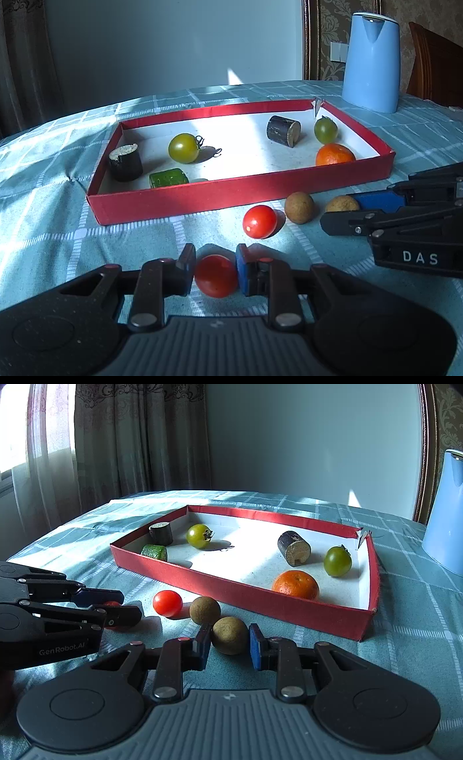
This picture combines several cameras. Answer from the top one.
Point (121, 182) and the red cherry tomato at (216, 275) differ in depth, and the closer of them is the red cherry tomato at (216, 275).
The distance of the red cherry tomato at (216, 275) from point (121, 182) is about 0.173 m.
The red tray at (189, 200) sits 0.199 m from the camera.
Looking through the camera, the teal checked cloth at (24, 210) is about 0.210 m away.
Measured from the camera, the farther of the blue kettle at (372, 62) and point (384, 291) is the blue kettle at (372, 62).
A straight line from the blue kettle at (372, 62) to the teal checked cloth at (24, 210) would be 0.667 m long.
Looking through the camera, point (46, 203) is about 0.223 m away.
